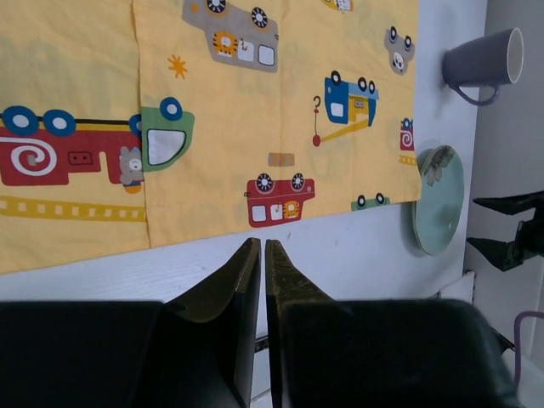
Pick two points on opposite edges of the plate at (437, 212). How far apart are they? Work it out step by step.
Actual size ≈ 19.7 cm
Edges: (427, 253), (450, 146)
Size in pixels = √((450 - 427)² + (253 - 146)²) = 109 px
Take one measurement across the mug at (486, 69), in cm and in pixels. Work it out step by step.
Actual size ≈ 10.2 cm
Edges: (477, 39), (495, 100)
Size in pixels = √((495 - 477)² + (100 - 39)²) = 64 px
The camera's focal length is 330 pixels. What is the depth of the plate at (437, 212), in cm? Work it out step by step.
Depth = focal length · actual size / size in pixels = 330 · 19.7 / 109 = 59.6 cm
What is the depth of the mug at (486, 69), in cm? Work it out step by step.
Depth = focal length · actual size / size in pixels = 330 · 10.2 / 64 = 52.6 cm
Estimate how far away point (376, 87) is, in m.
0.46
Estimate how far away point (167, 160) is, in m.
0.28
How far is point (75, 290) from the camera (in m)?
0.24
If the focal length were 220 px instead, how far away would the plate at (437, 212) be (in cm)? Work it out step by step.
Depth = focal length · actual size / size in pixels = 220 · 19.7 / 109 = 39.8 cm
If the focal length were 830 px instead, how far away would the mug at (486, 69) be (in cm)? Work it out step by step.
Depth = focal length · actual size / size in pixels = 830 · 10.2 / 64 = 132.3 cm
